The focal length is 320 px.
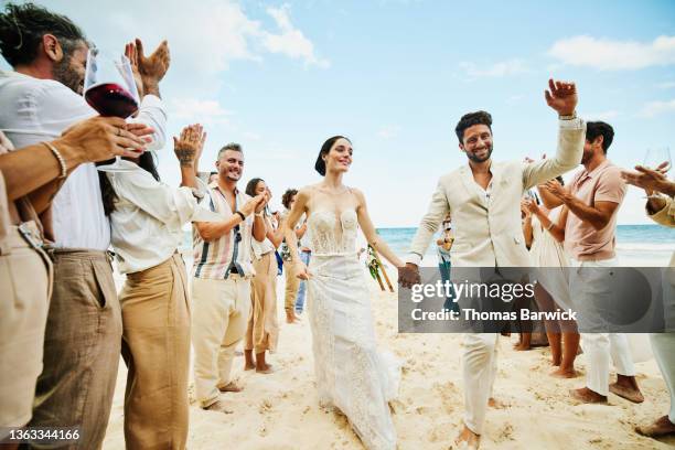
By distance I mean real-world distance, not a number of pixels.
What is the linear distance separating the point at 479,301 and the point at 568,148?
1.46 metres

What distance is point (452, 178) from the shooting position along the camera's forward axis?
3123mm

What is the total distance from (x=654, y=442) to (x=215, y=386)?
4020mm

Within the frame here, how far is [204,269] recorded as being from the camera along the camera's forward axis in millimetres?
3355

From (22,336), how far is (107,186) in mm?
1094

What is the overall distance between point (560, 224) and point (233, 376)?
4824 millimetres

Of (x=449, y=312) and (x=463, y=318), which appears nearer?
(x=463, y=318)

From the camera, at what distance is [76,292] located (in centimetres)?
150

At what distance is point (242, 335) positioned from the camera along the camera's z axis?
370cm

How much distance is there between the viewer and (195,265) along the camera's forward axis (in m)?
3.43

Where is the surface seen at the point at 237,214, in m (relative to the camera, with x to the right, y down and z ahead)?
(-1.03, -0.11, 3.28)

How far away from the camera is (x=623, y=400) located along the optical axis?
3.33 metres

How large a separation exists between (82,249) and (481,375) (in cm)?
296

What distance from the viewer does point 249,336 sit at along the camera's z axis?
4.62 meters

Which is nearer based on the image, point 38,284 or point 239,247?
point 38,284

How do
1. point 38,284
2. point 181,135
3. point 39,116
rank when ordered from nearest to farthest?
point 38,284, point 39,116, point 181,135

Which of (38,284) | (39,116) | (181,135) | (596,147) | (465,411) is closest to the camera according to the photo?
(38,284)

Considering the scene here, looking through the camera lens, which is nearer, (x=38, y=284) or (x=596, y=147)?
(x=38, y=284)

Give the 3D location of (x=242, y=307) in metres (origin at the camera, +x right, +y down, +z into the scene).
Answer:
(-1.08, 0.93, 3.59)

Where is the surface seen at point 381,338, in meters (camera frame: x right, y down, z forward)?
(0.78, 2.02, 5.67)

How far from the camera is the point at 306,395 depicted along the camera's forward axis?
3.75 meters

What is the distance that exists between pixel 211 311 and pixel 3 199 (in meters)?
2.53

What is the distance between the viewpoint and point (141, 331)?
1.92 m
